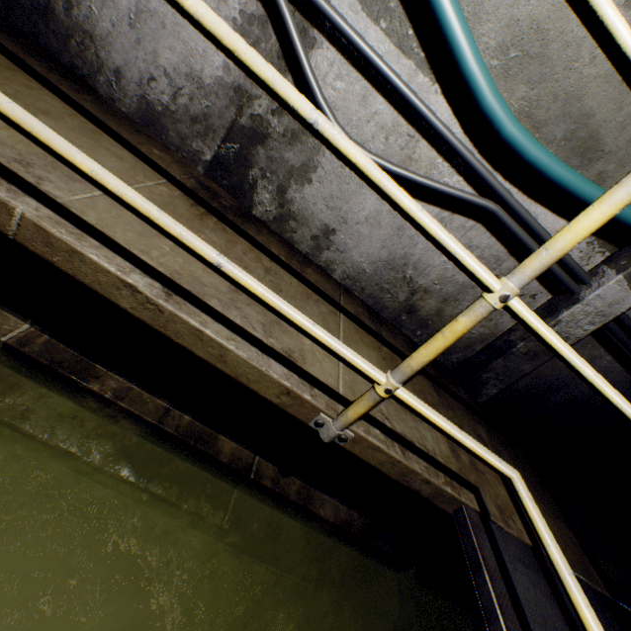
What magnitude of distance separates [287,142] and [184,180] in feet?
2.26

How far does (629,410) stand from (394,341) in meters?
1.33

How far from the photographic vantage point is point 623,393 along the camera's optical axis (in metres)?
2.72

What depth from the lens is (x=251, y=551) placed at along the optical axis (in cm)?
161

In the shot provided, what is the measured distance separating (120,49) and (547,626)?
137 inches

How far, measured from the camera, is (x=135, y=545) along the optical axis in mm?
1369

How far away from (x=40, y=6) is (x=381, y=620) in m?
4.05

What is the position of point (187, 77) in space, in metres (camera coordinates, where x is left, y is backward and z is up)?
(0.77, -1.91, 1.44)

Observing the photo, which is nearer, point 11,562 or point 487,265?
point 11,562

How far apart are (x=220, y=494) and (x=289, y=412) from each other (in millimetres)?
759

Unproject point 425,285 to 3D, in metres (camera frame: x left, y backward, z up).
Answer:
(-0.84, -2.41, 0.23)

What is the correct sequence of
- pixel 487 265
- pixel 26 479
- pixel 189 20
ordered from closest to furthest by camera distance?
pixel 189 20
pixel 26 479
pixel 487 265

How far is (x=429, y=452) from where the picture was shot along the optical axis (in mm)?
1509

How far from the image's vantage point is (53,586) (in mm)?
1144

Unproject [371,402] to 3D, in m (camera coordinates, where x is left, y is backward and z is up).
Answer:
(-0.20, -1.13, -0.31)

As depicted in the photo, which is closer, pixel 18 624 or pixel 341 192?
pixel 18 624

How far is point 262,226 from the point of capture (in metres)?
2.20

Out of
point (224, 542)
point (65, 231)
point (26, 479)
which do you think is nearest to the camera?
point (65, 231)

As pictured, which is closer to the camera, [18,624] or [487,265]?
[18,624]

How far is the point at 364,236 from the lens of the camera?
7.46ft

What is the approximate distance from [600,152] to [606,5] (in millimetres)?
1744

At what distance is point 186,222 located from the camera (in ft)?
5.06

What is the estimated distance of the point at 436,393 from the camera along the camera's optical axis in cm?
213
